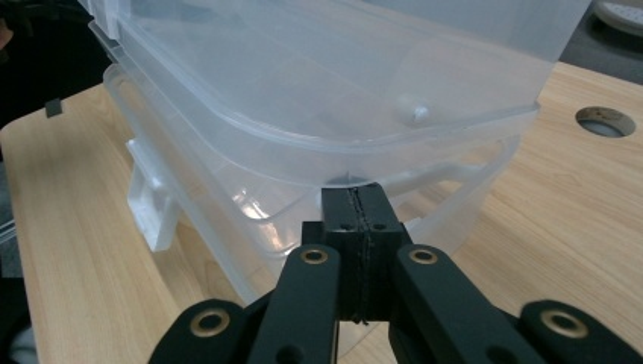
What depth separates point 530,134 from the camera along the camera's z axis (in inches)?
13.09

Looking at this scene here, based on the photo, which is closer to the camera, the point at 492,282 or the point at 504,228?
the point at 492,282

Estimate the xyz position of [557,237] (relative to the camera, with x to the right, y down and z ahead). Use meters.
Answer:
(0.185, 0.042, 0.255)

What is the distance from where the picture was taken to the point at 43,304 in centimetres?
26.7

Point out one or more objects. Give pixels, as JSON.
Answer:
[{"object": "box", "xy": [326, 97]}]

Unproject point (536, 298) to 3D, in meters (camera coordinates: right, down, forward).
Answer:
(0.150, 0.080, 0.226)

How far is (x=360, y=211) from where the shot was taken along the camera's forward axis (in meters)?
0.093

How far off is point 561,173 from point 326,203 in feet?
0.968

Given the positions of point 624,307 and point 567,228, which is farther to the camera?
point 567,228

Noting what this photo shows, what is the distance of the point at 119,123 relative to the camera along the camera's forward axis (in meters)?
0.431

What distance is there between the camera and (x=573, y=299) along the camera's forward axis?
22.3cm

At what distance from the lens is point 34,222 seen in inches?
12.96

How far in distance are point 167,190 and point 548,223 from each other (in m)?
0.291

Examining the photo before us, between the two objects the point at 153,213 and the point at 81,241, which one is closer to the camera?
the point at 153,213

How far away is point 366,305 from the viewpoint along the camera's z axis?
8.3cm

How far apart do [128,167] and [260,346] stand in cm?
38.5

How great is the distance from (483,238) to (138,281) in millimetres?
283

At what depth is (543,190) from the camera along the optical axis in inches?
11.23
